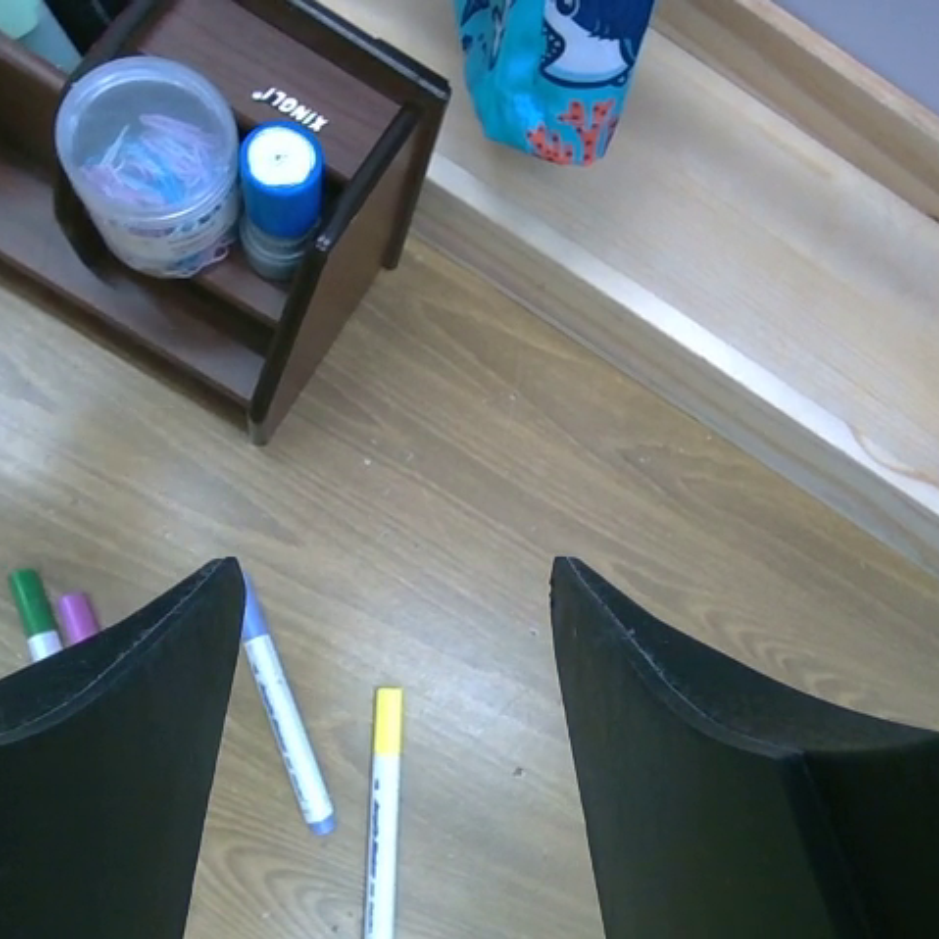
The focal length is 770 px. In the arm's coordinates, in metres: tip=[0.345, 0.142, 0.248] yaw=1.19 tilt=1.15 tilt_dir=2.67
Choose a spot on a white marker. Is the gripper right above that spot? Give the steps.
White marker: pixel (265, 661)
Where the gripper would land: (316, 642)
Error right in the image ≈ -0.023 m
Error up in the image ≈ -0.009 m
Image right, in the arm's axes = (cos(yaw), sin(yaw)) = (cos(1.19), sin(1.19)) = (0.372, 0.928)
Image up, in the arm's axes = (-sin(yaw), cos(yaw)) = (-0.928, 0.372)
Move = error right * image right + error up * image up = -0.023 * (0.372, 0.928) + (-0.009) * (-0.928, 0.372) = (0.000, -0.025) m
Goal = tip + move = (0.345, 0.142) + (0.000, -0.025) = (0.345, 0.117) m
Distance to move = sqrt(0.000^2 + (-0.025)^2) = 0.025 m
Lined up (within 0.02 m)? 0.025 >= 0.02, so no
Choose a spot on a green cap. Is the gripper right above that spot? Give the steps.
Green cap: pixel (24, 583)
Where the gripper would land: (316, 642)
Error right in the image ≈ -0.131 m
Error up in the image ≈ 0.025 m
Image right, in the arm's axes = (cos(yaw), sin(yaw)) = (cos(1.19), sin(1.19)) = (0.372, 0.928)
Image up, in the arm's axes = (-sin(yaw), cos(yaw)) = (-0.928, 0.372)
Move = error right * image right + error up * image up = -0.131 * (0.372, 0.928) + 0.025 * (-0.928, 0.372) = (-0.072, -0.112) m
Goal = tip + move = (0.345, 0.142) + (-0.072, -0.112) = (0.273, 0.030) m
Distance to move = sqrt((-0.072)^2 + (-0.112)^2) = 0.133 m
Lined up (within 0.02 m)? 0.133 >= 0.02, so no
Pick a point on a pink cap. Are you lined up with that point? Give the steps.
Pink cap: pixel (77, 616)
Where the gripper would land: (316, 642)
Error right in the image ≈ -0.106 m
Error up in the image ≈ 0.010 m
Image right, in the arm's axes = (cos(yaw), sin(yaw)) = (cos(1.19), sin(1.19)) = (0.372, 0.928)
Image up, in the arm's axes = (-sin(yaw), cos(yaw)) = (-0.928, 0.372)
Move = error right * image right + error up * image up = -0.106 * (0.372, 0.928) + 0.010 * (-0.928, 0.372) = (-0.049, -0.095) m
Goal = tip + move = (0.345, 0.142) + (-0.049, -0.095) = (0.296, 0.047) m
Distance to move = sqrt((-0.049)^2 + (-0.095)^2) = 0.107 m
Lined up (within 0.02 m)? 0.107 >= 0.02, so no
